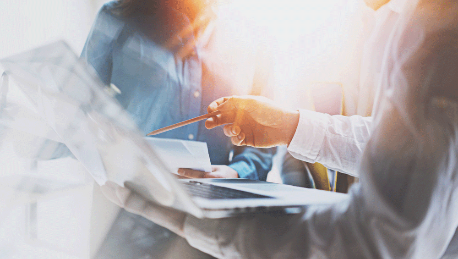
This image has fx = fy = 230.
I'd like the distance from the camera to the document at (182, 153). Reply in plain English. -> The document at (182, 153) sits about 55.9 cm away.
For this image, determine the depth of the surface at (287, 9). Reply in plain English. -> Estimated at 75.3 cm.
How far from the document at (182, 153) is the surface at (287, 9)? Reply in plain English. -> That's roughly 56.7 cm.
